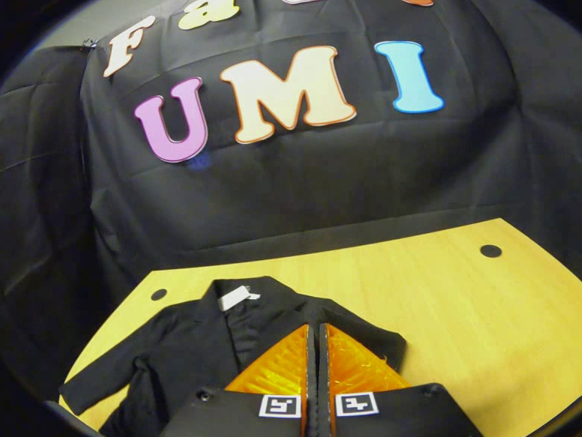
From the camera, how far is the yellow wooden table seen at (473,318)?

approximately 26.7cm

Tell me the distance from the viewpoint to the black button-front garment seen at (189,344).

approximately 35.0cm

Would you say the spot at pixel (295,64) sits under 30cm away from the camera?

no

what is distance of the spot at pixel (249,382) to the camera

approximately 7.8cm

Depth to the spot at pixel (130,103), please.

approximately 64.9cm

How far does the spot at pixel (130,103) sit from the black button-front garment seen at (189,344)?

approximately 88.0cm

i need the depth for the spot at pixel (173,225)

approximately 81.0cm

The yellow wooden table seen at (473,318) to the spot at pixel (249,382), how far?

approximately 36.0cm

